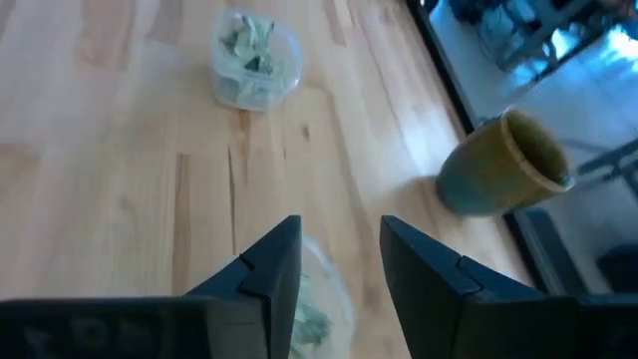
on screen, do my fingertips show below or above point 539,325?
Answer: above
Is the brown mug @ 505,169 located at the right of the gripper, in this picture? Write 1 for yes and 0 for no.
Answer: 1
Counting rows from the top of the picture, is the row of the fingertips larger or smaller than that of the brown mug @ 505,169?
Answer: larger
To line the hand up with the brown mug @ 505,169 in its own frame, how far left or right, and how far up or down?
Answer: right: 6.5 inches and down: 1.7 inches
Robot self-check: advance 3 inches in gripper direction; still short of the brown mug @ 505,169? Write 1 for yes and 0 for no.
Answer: 1
